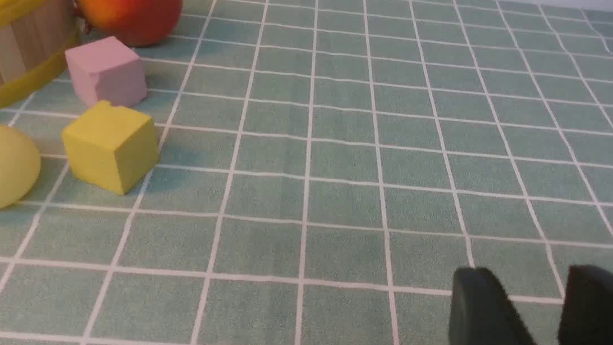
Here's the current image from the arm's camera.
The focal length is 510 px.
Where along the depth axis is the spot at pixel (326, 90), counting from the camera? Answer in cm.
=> 40.0 cm
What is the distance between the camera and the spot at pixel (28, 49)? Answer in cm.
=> 35.3 cm
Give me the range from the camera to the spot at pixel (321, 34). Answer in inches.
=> 18.3 in
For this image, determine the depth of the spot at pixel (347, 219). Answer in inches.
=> 11.8 in
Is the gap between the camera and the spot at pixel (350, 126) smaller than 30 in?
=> yes
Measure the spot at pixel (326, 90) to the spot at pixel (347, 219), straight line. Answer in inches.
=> 5.4 in
